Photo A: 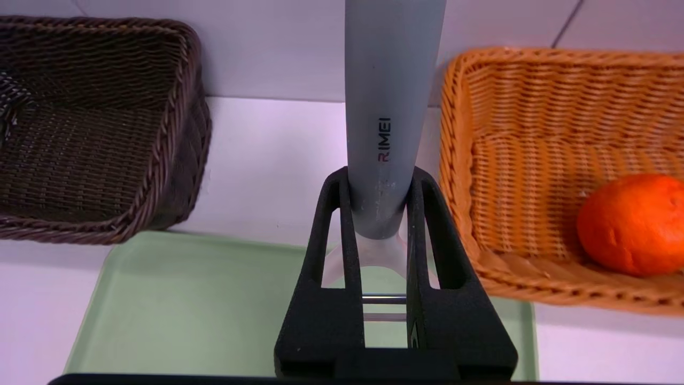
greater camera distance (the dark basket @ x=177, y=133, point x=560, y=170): Point x=560, y=170.
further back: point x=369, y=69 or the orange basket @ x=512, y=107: The orange basket @ x=512, y=107.
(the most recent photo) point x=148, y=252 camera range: 334 millimeters.
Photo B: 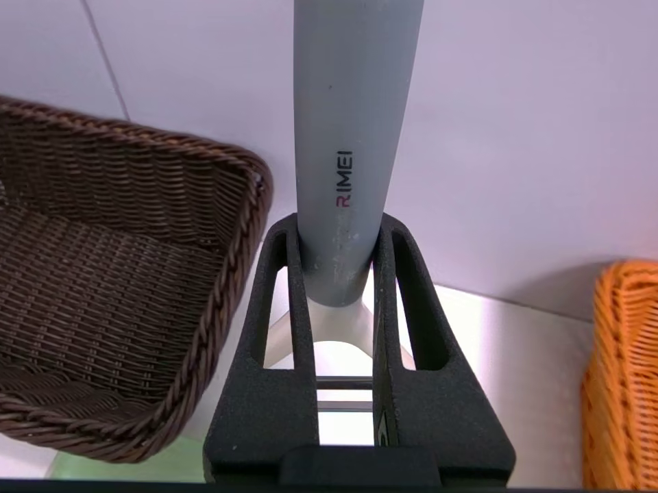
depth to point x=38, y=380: 268 millimeters.
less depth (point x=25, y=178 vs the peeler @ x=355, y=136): The peeler @ x=355, y=136.
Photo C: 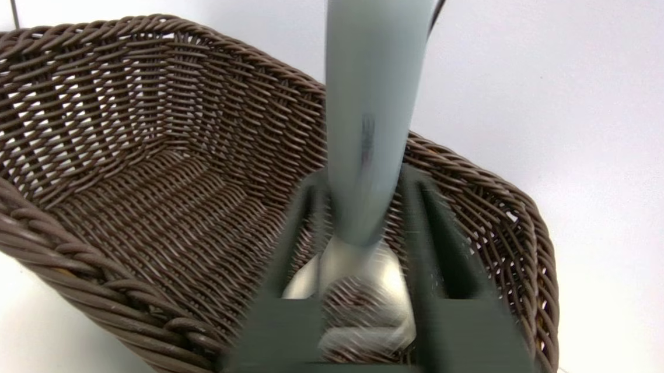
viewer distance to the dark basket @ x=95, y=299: 110 millimeters.
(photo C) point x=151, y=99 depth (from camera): 285 millimeters.
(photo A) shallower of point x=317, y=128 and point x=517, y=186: Point x=517, y=186.
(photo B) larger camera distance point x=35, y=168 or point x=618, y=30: Point x=35, y=168.
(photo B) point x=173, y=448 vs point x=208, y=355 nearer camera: Point x=208, y=355.
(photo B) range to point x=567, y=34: 198 millimeters.
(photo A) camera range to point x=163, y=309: 313 millimeters.
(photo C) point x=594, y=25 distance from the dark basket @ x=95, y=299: 246 millimeters.
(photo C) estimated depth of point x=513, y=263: 202 millimeters.
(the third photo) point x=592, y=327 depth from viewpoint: 259 millimeters.
